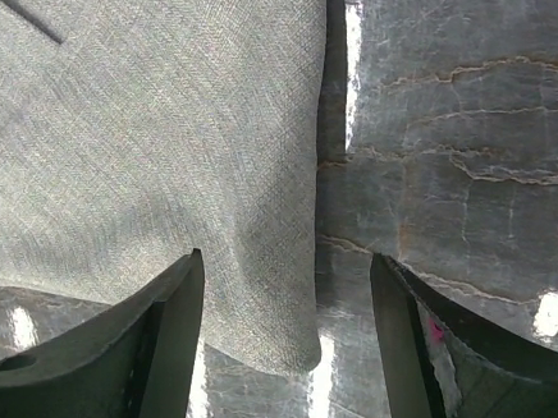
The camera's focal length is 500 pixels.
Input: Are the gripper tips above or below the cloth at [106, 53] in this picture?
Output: below
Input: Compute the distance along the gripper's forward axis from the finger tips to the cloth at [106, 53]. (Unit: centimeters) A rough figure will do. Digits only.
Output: 8
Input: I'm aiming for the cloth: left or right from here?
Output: left
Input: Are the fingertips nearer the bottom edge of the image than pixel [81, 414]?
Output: no
